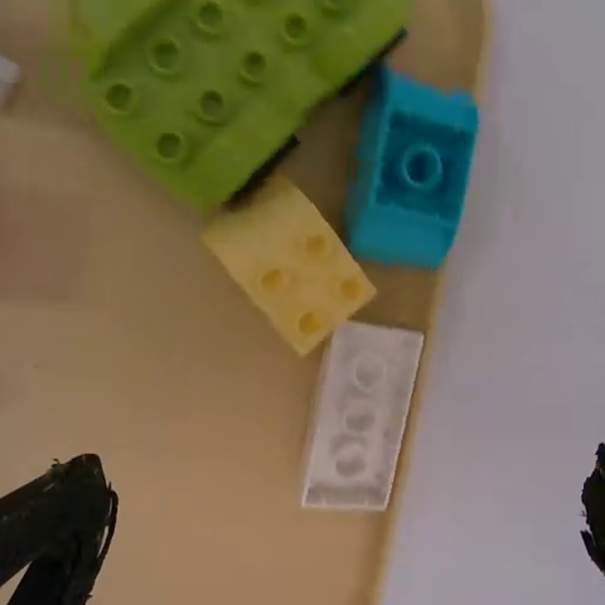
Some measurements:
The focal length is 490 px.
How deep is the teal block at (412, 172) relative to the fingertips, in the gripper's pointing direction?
about 8.8 cm
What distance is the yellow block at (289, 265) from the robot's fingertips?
about 7.1 cm
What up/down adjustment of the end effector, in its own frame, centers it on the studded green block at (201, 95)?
6.6 cm up
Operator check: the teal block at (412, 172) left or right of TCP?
right
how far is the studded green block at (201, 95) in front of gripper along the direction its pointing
about 7.1 cm
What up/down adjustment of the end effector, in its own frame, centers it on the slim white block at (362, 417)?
3.6 cm down
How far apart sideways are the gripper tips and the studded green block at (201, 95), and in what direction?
3.8 cm left
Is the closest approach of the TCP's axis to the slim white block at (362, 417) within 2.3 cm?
no
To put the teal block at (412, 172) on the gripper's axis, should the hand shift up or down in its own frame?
up
